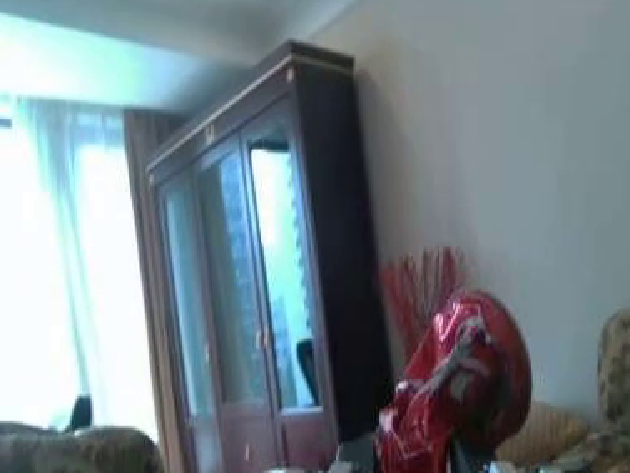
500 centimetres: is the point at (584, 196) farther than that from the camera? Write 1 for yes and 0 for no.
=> 0
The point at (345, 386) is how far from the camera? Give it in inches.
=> about 99.7 inches
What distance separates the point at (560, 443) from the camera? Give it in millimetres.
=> about 1677 millimetres
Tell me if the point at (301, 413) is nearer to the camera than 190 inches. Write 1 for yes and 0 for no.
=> 1
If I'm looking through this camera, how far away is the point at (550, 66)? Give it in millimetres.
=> about 2090 millimetres
